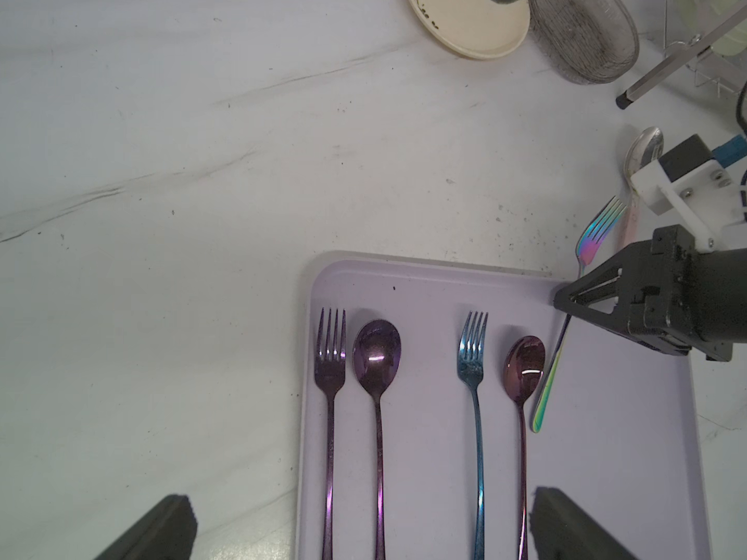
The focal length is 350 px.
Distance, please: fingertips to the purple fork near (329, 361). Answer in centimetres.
It's 16.6 centimetres.
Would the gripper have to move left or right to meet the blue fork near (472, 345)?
From what I can see, right.
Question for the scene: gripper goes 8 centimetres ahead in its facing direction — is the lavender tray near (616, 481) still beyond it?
yes
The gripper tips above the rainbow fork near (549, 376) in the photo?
No.
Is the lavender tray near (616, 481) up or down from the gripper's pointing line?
To aim directly at the lavender tray near (616, 481), the end effector must shift, in its own frame, down.
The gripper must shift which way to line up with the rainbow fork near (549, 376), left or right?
Looks like right.
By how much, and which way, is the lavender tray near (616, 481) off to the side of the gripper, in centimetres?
Roughly 25.5 centimetres right for the lavender tray near (616, 481).
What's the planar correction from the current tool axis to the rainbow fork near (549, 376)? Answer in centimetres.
Aligning the claw with the rainbow fork near (549, 376) in the gripper's own frame takes 19.1 centimetres right and 10.9 centimetres down.
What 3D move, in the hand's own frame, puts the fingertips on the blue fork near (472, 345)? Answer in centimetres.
Using the gripper's own axes, the move from the fingertips to the blue fork near (472, 345) is 11.5 centimetres right, 7.6 centimetres down and 18.9 centimetres forward.
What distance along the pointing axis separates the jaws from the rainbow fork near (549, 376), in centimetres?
Estimated 19.3 centimetres.
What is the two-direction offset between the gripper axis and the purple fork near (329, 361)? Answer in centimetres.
In the gripper frame, pointing the fingers straight at the purple fork near (329, 361) calls for a shift of 0.7 centimetres left and 6.5 centimetres down.
